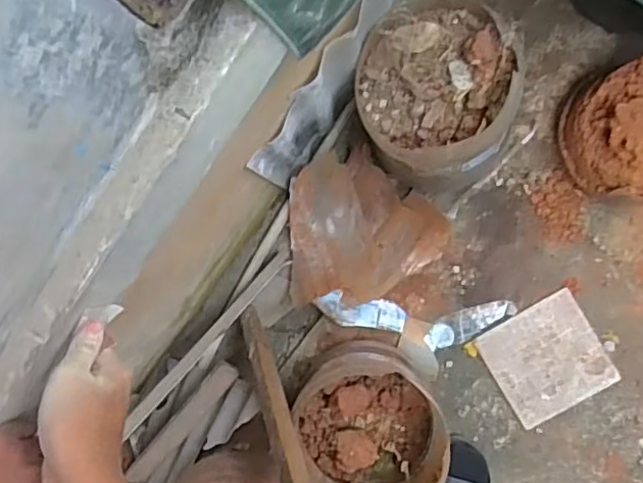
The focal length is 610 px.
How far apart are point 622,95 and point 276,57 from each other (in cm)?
71.1

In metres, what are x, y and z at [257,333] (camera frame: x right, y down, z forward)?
(-0.115, 0.166, 1.095)

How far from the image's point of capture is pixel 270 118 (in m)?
0.814

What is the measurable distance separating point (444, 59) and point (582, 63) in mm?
385

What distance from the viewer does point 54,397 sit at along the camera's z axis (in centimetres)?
40.8

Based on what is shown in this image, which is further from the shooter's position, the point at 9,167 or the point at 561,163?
the point at 561,163

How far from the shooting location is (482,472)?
1135 mm

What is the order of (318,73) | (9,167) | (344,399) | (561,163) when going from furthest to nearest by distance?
(561,163)
(344,399)
(318,73)
(9,167)

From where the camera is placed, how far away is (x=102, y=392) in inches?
16.56

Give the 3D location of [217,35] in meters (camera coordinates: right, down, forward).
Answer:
(-0.075, -0.150, 0.453)

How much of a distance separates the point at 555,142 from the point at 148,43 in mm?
933

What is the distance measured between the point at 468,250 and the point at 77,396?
884 mm

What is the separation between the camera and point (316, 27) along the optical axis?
537 mm

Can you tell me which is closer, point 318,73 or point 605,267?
point 318,73

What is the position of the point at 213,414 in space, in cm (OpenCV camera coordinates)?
(-19.1, 30.7, 107.7)

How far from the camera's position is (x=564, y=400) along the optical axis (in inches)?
44.84

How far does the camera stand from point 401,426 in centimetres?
103.1

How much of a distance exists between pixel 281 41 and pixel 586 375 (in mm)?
927

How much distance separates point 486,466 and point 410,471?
0.207 m

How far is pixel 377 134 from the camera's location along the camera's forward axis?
0.972 m

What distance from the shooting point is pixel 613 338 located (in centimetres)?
114.3

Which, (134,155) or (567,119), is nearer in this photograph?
(134,155)

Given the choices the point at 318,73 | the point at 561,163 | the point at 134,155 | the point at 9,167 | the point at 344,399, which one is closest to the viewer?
the point at 9,167
